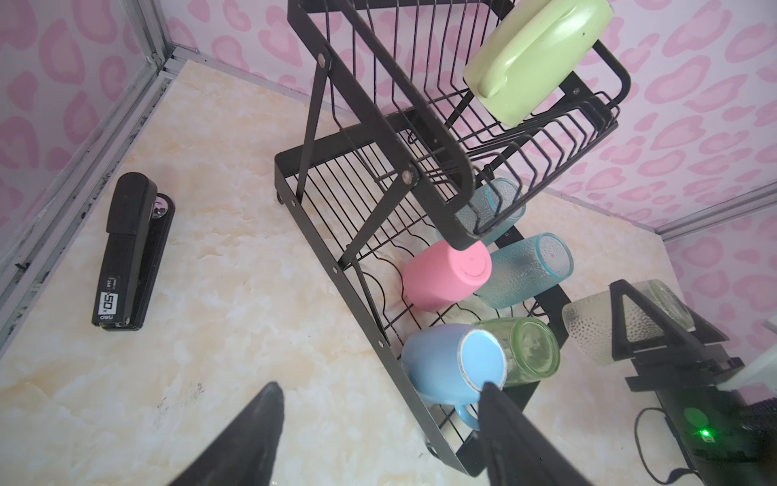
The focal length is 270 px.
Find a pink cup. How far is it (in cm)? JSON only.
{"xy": [443, 274], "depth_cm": 30.6}
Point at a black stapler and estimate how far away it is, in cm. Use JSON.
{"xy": [141, 213], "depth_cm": 27.9}
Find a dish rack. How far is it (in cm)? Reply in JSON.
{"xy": [398, 183], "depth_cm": 17.6}
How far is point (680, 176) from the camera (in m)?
0.580
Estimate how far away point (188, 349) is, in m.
0.297
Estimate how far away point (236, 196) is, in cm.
37.6
